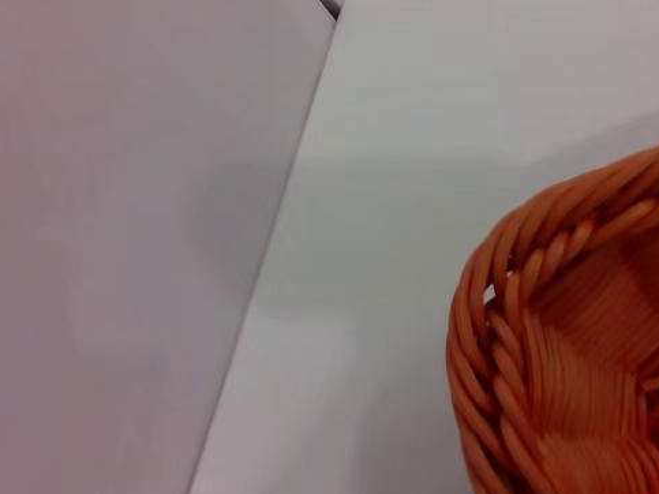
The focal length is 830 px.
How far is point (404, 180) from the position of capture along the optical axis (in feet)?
0.876

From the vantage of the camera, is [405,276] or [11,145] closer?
[11,145]

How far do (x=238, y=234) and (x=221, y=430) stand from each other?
67mm

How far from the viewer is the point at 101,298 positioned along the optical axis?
21.1 cm

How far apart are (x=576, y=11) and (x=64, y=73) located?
0.515ft

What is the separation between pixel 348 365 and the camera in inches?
10.57

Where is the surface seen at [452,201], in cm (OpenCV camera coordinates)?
(3.9, -1.4, 26.1)

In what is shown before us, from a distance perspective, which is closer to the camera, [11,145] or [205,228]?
[11,145]

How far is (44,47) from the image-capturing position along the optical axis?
0.545 ft

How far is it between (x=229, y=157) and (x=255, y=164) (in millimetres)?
16

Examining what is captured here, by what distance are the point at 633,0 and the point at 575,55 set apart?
0.023m

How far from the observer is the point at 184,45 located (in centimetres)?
20.9

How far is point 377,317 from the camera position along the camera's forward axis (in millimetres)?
267

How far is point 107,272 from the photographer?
20.9cm

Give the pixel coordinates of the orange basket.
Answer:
(620, 355)

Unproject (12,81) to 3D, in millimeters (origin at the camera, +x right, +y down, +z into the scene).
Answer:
(-61, -32, 162)

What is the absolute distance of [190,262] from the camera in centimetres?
24.4
